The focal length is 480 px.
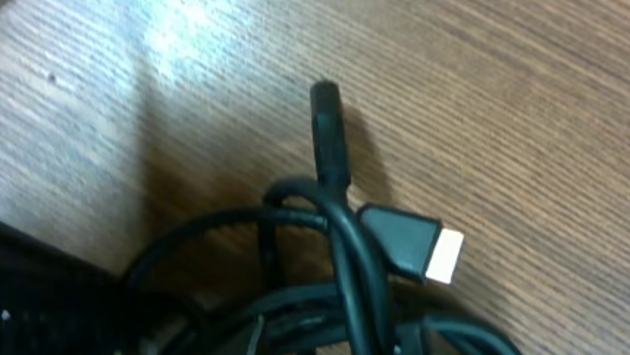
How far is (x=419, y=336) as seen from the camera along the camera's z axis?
8.9cm

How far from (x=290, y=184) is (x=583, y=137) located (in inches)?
3.75

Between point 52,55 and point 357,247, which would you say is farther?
point 52,55

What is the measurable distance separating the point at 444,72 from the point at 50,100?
0.14 m

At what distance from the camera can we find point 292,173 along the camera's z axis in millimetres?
159

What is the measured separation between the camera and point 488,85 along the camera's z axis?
15.3 centimetres

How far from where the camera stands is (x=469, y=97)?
154 millimetres

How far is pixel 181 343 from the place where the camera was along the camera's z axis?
14.9 centimetres

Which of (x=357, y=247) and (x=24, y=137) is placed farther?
(x=24, y=137)

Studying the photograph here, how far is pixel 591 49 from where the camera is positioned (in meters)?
0.15

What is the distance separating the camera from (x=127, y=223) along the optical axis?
165 mm

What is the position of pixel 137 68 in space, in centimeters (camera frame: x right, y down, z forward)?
(-6.2, -3.8, 16.9)

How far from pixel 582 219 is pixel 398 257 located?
0.07 m

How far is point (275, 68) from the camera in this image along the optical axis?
0.16 meters

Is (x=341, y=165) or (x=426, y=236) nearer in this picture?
(x=426, y=236)

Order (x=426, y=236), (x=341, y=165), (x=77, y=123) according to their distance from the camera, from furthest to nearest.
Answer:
(x=77, y=123) > (x=341, y=165) > (x=426, y=236)

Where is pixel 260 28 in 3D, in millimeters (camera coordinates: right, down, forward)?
(-19, -51, 165)

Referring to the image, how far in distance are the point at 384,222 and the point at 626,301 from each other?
0.282 ft

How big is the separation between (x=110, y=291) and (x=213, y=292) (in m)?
0.03

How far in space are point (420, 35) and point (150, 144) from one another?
0.325ft

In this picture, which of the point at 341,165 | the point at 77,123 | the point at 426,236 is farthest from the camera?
the point at 77,123

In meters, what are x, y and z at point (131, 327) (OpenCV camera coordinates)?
(-0.057, 0.047, 0.151)

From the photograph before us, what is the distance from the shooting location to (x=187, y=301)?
15.6 centimetres
